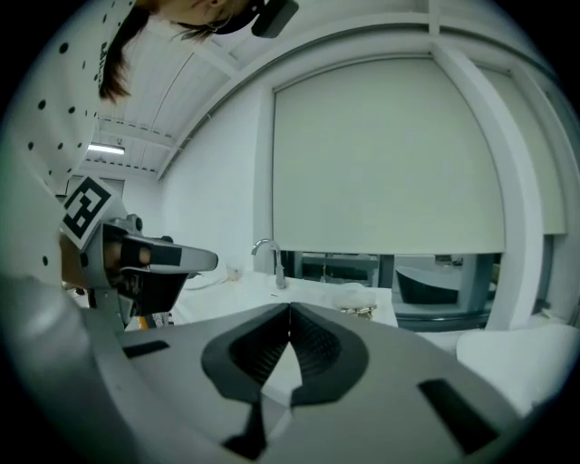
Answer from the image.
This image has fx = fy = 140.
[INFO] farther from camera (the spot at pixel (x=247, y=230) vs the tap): the spot at pixel (x=247, y=230)
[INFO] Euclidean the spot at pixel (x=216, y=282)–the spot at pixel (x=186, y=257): 29 in
